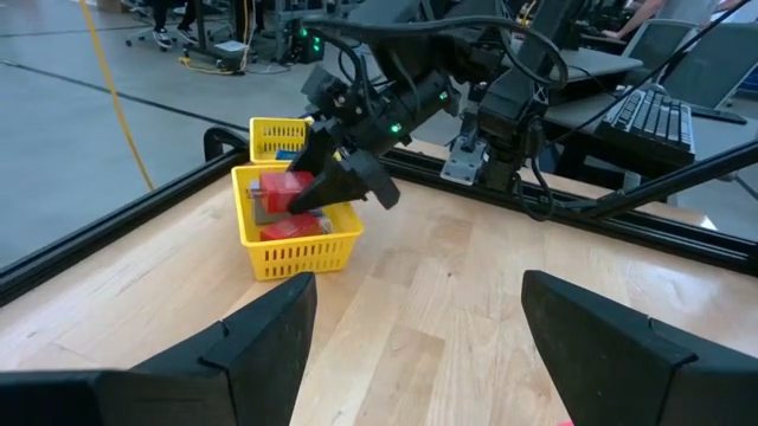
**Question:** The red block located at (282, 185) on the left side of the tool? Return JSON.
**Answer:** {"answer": true}

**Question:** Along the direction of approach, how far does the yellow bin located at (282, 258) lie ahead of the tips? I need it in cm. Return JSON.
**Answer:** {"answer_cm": 23}

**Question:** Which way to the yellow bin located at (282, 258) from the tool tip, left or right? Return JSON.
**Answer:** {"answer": "left"}

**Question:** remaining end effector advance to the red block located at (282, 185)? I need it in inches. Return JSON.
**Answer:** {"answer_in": 11}

